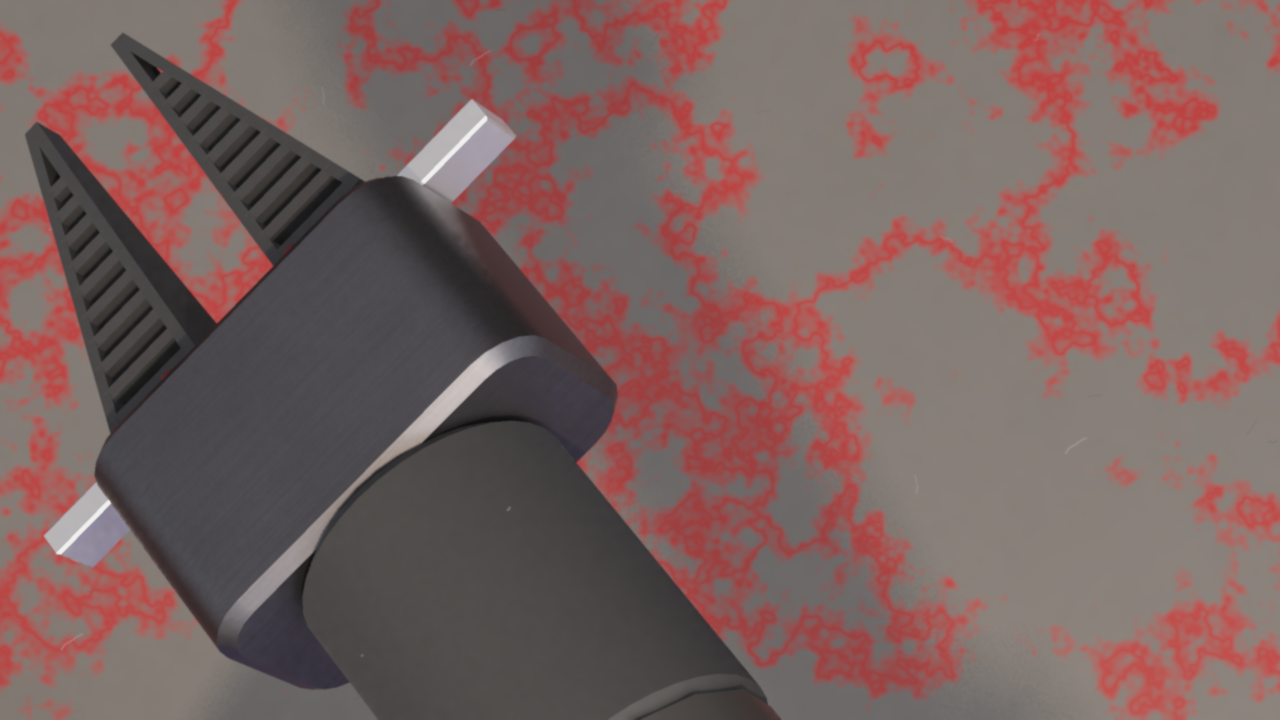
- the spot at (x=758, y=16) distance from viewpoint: 208.6 cm
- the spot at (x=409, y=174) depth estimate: 85.5 cm
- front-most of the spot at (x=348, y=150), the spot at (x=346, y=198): the spot at (x=346, y=198)
